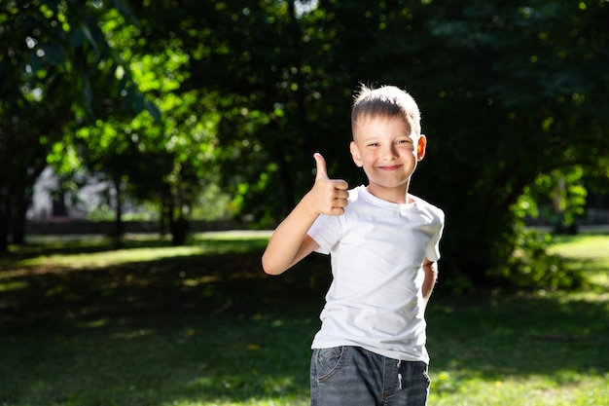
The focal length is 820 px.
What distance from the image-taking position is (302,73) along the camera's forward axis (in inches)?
500

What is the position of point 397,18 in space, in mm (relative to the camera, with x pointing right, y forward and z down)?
(1425, 12625, -2821)

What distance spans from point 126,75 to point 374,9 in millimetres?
6109

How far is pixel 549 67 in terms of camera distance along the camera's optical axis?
1080 cm

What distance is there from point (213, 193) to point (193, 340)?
88.9ft

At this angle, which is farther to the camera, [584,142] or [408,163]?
[584,142]

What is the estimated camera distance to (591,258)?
23125mm

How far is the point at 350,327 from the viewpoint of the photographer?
2.88 m

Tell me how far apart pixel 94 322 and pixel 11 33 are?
14.2 feet

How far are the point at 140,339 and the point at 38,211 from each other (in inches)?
1835

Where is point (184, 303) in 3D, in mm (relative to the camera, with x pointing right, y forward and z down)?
(-1996, 13672, 1665)

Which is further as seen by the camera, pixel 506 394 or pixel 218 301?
pixel 218 301

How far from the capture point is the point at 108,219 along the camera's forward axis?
131 feet

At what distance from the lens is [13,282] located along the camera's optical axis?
56.9ft

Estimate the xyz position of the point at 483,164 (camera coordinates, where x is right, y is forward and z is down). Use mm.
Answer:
(2628, 12047, -570)

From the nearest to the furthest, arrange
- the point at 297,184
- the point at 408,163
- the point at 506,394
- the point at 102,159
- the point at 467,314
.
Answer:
the point at 408,163 < the point at 506,394 < the point at 467,314 < the point at 297,184 < the point at 102,159

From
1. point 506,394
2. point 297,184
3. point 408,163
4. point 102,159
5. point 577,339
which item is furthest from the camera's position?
point 102,159

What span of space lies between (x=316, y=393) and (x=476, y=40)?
8.74 metres

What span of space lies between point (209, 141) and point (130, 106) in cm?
1392

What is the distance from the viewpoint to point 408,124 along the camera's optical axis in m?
2.92

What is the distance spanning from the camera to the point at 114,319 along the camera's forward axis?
1181 centimetres

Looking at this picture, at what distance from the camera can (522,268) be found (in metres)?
15.9

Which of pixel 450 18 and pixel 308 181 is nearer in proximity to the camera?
pixel 450 18
